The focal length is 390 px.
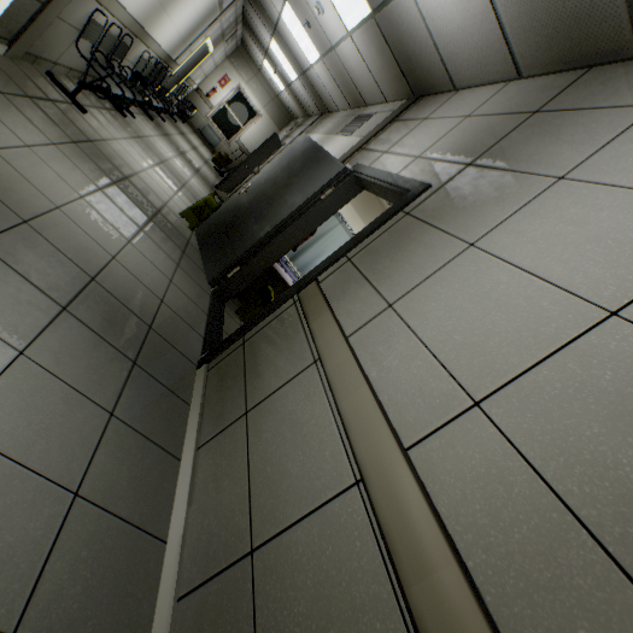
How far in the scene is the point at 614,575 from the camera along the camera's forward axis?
31.2 inches

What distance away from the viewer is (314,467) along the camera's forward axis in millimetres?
1517

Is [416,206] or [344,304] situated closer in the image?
[344,304]

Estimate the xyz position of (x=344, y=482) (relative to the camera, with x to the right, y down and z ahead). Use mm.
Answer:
(98, 602, 1373)

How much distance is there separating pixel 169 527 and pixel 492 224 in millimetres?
2144

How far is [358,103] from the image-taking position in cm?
688

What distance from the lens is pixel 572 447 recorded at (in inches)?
39.9

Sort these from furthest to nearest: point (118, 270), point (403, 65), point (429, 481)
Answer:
1. point (403, 65)
2. point (118, 270)
3. point (429, 481)

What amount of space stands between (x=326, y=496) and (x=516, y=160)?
6.78 ft

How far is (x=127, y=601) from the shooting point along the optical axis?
1388mm

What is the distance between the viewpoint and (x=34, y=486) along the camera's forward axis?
138 cm

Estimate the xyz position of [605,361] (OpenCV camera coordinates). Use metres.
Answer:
(0.82, 0.13, 1.12)

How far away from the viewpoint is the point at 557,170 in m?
1.94

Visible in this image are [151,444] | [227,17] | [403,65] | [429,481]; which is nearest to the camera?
[429,481]

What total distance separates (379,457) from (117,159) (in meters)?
5.00

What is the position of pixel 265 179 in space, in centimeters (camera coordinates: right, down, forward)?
(-68, -181, 515)

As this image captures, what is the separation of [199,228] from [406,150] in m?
3.10

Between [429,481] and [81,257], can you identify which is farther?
[81,257]

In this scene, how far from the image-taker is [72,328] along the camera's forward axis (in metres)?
2.11

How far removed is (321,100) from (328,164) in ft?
18.9

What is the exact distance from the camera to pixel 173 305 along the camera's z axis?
3.39 m

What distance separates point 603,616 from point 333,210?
4003 mm

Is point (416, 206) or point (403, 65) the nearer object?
point (416, 206)
